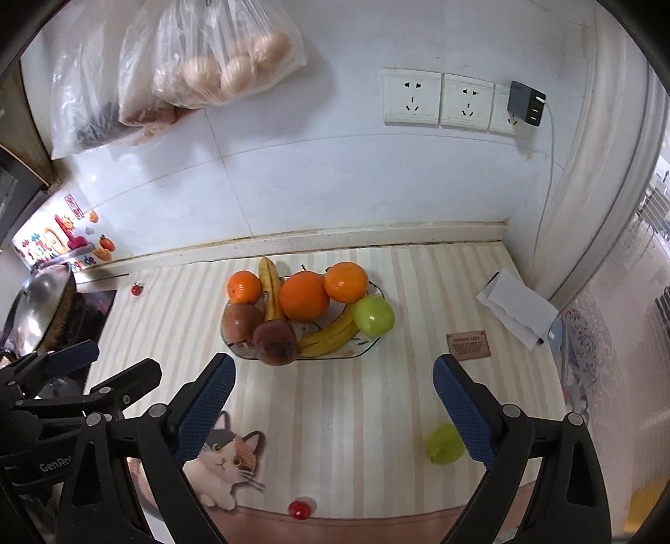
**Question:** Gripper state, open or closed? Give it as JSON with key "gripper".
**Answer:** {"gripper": "open"}

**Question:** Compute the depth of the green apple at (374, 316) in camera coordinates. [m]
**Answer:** 0.345 meters

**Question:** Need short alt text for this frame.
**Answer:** A two-jawed gripper hovers over a striped countertop with fruit and a cartoon cat print.

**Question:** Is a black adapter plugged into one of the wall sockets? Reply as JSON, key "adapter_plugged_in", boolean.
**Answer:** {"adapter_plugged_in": true}

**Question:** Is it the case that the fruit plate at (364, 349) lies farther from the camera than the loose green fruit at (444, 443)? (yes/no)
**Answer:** Yes

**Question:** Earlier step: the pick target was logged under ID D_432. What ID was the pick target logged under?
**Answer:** The pick target was logged under ID D_432.

